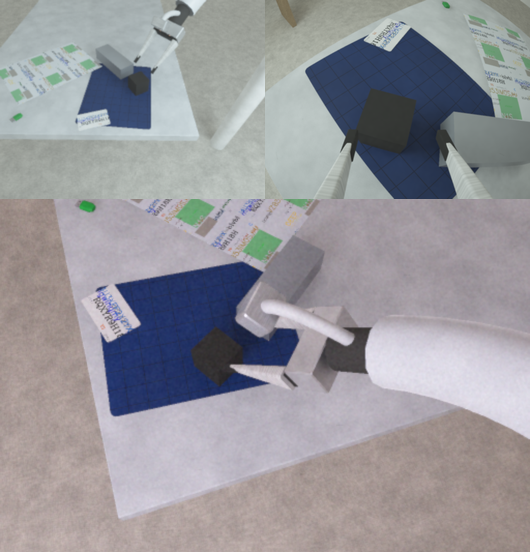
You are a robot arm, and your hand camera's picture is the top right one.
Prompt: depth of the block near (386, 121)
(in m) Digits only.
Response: 0.149

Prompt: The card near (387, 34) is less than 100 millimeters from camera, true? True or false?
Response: false

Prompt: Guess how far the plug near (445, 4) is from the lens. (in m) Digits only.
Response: 0.352

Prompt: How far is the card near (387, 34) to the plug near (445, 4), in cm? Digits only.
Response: 20.5

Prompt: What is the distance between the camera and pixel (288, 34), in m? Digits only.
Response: 1.126

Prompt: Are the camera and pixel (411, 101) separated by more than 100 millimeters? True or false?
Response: true

